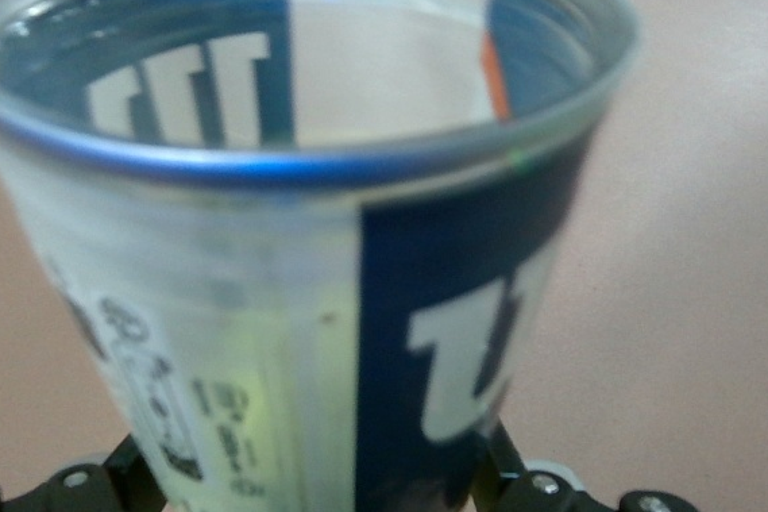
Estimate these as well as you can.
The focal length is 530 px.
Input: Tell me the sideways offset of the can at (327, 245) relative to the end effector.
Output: Right 0.005 meters.
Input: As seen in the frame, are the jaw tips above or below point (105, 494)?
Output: Above.
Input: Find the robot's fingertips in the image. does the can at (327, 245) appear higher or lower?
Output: Higher.
